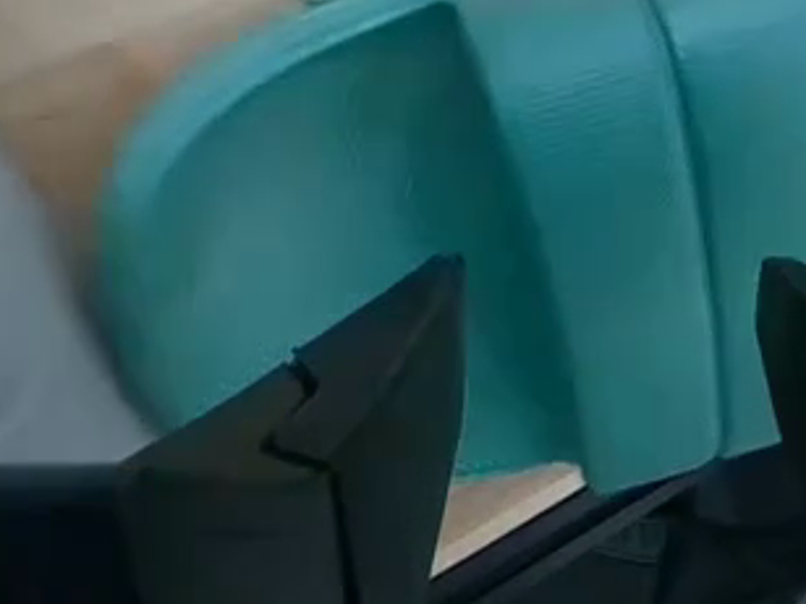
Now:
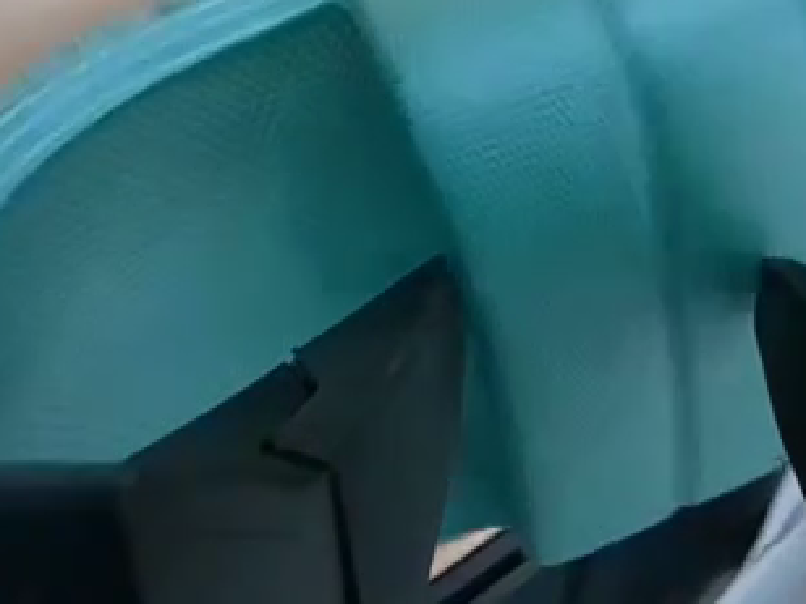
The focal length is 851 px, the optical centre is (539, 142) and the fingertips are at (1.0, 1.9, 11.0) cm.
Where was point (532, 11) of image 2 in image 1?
[593, 20]
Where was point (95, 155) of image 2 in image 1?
[254, 117]
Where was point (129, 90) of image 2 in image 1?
[281, 67]
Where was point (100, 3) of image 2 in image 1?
[267, 7]
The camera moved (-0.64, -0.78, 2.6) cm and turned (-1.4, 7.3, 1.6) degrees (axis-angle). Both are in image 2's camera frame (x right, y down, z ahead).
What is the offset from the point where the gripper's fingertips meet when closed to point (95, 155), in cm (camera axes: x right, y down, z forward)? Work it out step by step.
In image 1: (254, 117)
Lens distortion: small
Without the rotation = (254, 117) rotated by (1.4, -7.3, -1.6) degrees = (126, 104)
Disparity in y = 104 - 155 = -51 px
Pixels from centre = 104 - 142 = -38 px
Depth = (focal length · move down - pixels from centre · move ahead) / disparity = (851 · (-0.78) - (-38) · 2.6) / (-51) = (-663.78 - (-98.8)) / (-51) = -564.98 / (-51) = 11.1 cm
Right of the camera = (x - centre x) · depth / focal length = (95 - 539) · 11.1 / 851 = -5.8 cm
Down from the camera = (y - centre y) · depth / focal length = (155 - 142) · 11.1 / 851 = 0.2 cm
From the fingertips = (right, down, depth) - fingertips = (-5.8, 0.2, 11.1) - (1.0, 1.9, 11.0) = (-6.8, -1.7, 0.1) cm
If I closed now, would that point be between the fingertips? no
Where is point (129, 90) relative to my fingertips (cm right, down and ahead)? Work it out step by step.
In image 1: (281, 67)
Lens distortion: small
Without the rotation = (281, 67) rotated by (1.4, -7.3, -1.6) degrees = (154, 51)
Disparity in y = 51 - 90 = -39 px
Pixels from centre = 51 - 142 = -91 px
Depth = (focal length · move down - pixels from centre · move ahead) / disparity = (851 · (-0.78) - (-91) · 2.6) / (-39) = (-663.78 - (-236.6)) / (-39) = -427.18 / (-39) = 11.0 cm
Right of the camera = (x - centre x) · depth / focal length = (129 - 539) · 11.0 / 851 = -5.3 cm
Down from the camera = (y - centre y) · depth / focal length = (90 - 142) · 11.0 / 851 = -0.7 cm
From the fingertips = (right, down, depth) - fingertips = (-5.3, -0.7, 11.0) - (1.0, 1.9, 11.0) = (-6.3, -2.6, 0.0) cm
If I closed now, would that point be between the fingertips? no
